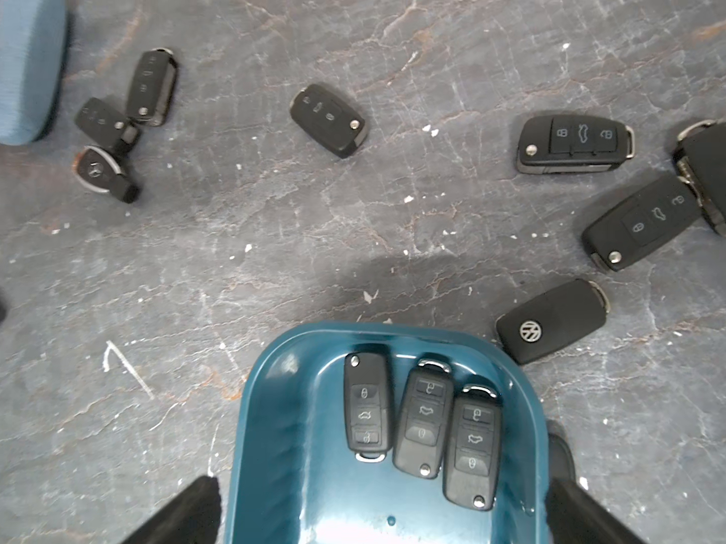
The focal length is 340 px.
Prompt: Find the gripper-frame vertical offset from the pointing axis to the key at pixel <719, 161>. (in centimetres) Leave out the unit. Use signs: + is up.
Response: 6.6

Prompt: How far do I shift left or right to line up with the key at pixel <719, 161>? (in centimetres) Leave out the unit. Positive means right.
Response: 19.5

